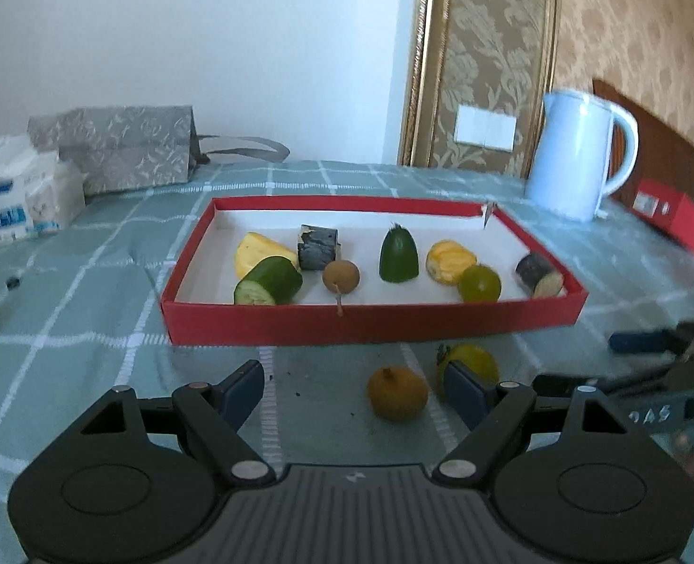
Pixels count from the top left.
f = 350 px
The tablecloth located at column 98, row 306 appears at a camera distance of 227 mm.
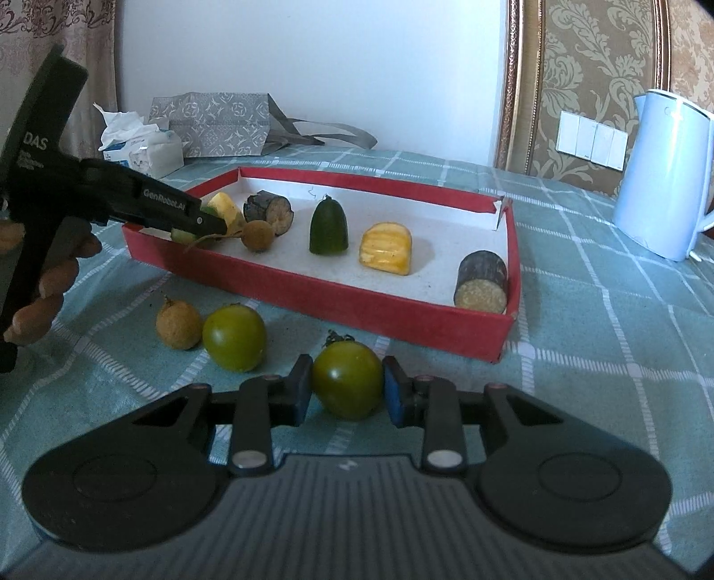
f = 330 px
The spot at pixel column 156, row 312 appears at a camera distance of 209 mm.
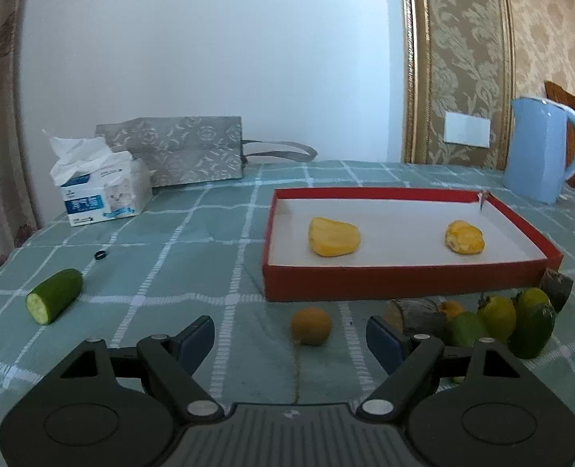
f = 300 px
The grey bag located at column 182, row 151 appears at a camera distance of 512 mm.
